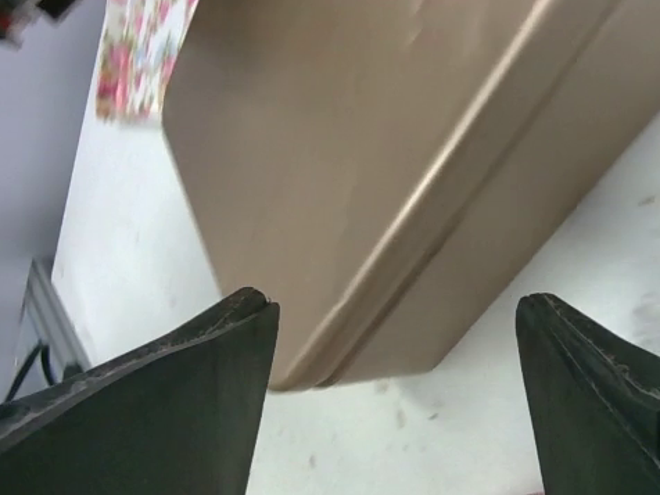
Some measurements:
In the real scene, the surface at (517, 247) and the surface at (261, 218) are separated by 94 mm, point to point.
The distance between the lens and the surface at (619, 323) is 185 mm.
The surface at (46, 54) lies at roughly 643 mm from the camera.
Relative to the camera, the surface at (517, 247) is deeper than the surface at (565, 63) by 54 mm.
The estimated depth of the surface at (266, 479) from the camera is 344 mm.
